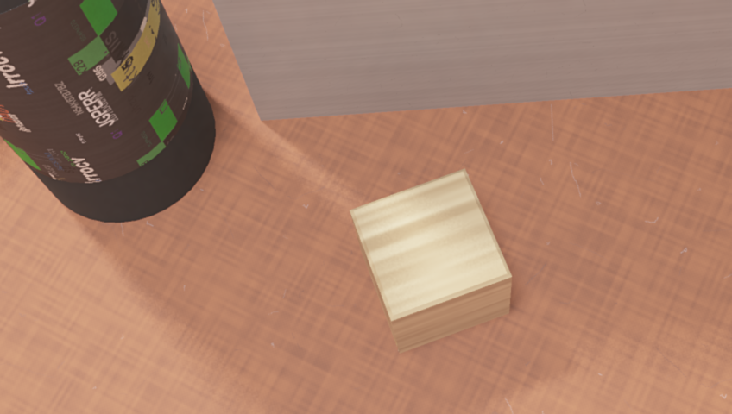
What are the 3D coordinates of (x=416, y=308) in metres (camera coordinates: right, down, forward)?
(0.017, 0.035, 0.372)

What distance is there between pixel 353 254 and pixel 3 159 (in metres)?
0.157

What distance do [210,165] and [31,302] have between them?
90 millimetres

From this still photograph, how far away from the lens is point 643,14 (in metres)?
0.390

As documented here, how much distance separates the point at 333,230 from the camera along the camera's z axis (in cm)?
43.4

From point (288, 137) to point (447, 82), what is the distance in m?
0.071

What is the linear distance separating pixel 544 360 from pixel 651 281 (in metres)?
0.051

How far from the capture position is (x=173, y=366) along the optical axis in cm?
41.8

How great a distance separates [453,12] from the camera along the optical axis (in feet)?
1.265

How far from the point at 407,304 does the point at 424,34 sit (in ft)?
0.329

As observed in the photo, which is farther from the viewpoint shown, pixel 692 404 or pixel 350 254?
pixel 350 254

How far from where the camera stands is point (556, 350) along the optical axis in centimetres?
40.6

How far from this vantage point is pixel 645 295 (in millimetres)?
411

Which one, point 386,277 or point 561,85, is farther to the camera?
point 561,85

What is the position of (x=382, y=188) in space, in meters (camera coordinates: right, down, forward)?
(0.007, -0.007, 0.439)

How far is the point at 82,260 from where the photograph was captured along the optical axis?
439 mm

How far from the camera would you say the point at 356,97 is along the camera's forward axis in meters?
0.440

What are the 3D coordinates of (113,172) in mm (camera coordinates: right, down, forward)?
(-94, -13, 404)

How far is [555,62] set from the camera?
0.419 m

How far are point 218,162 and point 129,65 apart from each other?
0.095m
